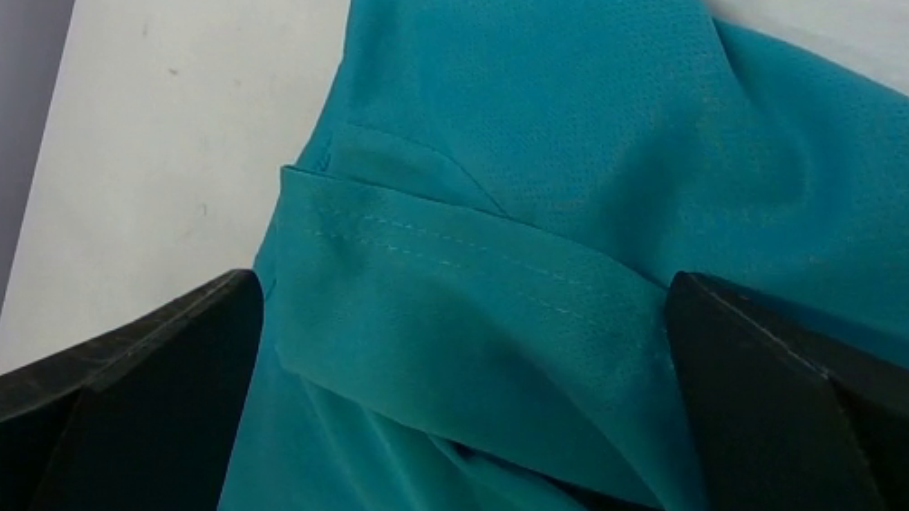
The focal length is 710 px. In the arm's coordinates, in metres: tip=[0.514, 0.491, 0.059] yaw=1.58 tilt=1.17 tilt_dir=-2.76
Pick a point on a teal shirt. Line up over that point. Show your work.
Teal shirt: at (546, 136)
Spot straight below the gripper: (511, 275)
Gap right in the picture ≈ 0.008 m
Gap up in the picture ≈ 0.033 m
Picture right, in the arm's axes = (cos(yaw), sin(yaw)) = (cos(1.58), sin(1.58)) = (-0.009, 1.000)
Picture up, in the arm's axes = (-sin(yaw), cos(yaw)) = (-1.000, -0.009)
Move = gap right * picture right + gap up * picture up = 0.008 * (-0.009, 1.000) + 0.033 * (-1.000, -0.009) = (-0.033, 0.008) m
Target = tip + move = (0.514, 0.491) + (-0.033, 0.008) = (0.481, 0.499) m
Length of the move = sqrt((-0.033)^2 + 0.008^2) = 0.034 m
Lined up to begin with (within 0.02 m)? 0.034 >= 0.02, so no
